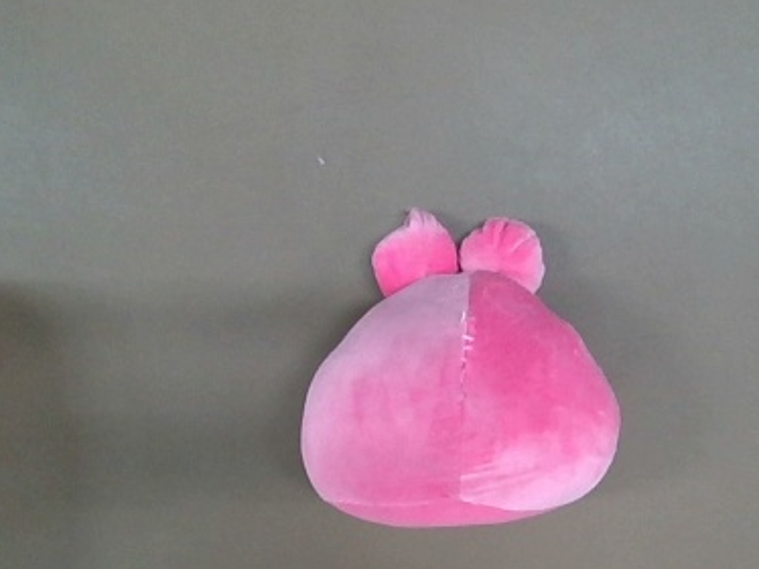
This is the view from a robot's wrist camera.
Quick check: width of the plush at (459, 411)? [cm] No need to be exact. roughly 17 centimeters
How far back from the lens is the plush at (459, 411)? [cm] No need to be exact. Maybe 42 centimeters.
